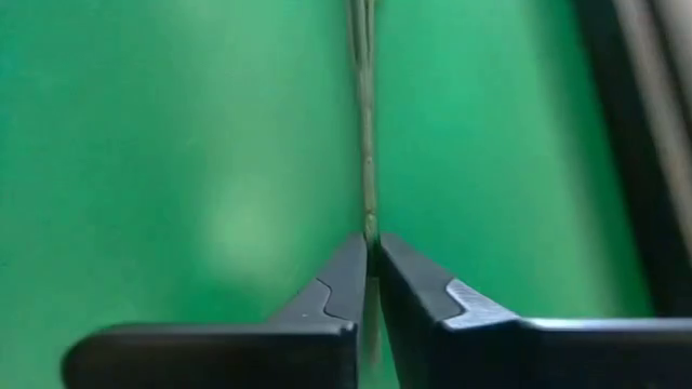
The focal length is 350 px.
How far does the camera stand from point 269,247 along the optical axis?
0.115 m

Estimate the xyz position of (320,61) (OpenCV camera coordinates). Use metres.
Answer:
(-0.008, -0.046, 0.125)

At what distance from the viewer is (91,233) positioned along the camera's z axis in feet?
0.374

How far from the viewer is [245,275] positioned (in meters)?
0.113

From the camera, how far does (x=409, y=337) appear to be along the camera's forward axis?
0.073 m

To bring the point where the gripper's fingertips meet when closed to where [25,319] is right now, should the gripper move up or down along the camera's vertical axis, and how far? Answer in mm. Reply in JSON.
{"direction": "down", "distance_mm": 22}

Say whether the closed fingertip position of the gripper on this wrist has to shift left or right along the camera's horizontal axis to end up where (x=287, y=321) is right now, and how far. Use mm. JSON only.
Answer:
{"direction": "left", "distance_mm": 20}

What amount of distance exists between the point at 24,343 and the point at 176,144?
0.252 feet

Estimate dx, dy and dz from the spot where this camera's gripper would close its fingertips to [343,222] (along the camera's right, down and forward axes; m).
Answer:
(-0.011, -0.008, 0.008)

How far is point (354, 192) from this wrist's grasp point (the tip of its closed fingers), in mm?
21

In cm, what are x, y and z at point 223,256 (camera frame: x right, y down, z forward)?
(-3.9, 2.1, 11.4)

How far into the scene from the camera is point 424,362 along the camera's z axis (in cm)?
6.4

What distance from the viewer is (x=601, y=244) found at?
11.6 centimetres

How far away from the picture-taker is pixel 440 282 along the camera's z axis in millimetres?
72

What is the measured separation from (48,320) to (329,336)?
121mm

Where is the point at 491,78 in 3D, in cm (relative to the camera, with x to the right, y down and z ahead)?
(5.3, -4.1, 12.6)

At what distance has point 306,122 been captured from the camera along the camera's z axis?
12.2 cm

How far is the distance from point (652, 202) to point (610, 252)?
0.020 metres

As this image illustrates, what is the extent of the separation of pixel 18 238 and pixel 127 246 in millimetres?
35

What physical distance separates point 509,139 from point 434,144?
27 millimetres

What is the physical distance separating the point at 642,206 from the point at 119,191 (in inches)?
6.73

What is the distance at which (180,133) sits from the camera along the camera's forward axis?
120 mm
